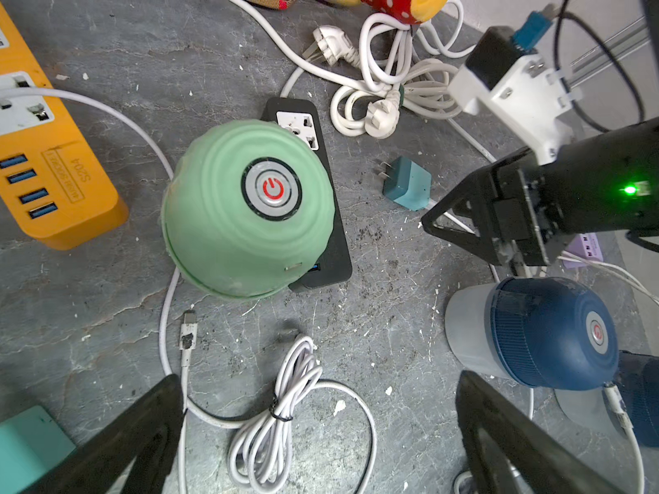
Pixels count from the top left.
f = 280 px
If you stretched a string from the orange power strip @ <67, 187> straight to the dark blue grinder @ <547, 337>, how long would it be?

Roughly 344 mm.

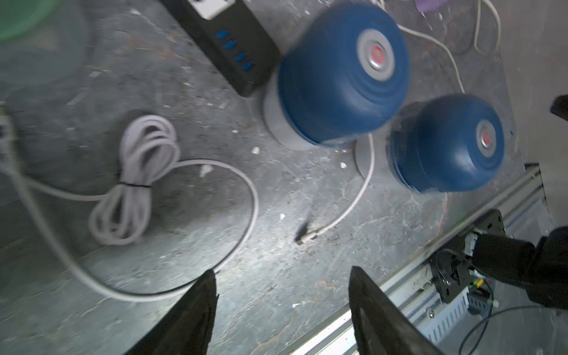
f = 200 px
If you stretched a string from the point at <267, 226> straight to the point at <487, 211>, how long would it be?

Roughly 412 mm.

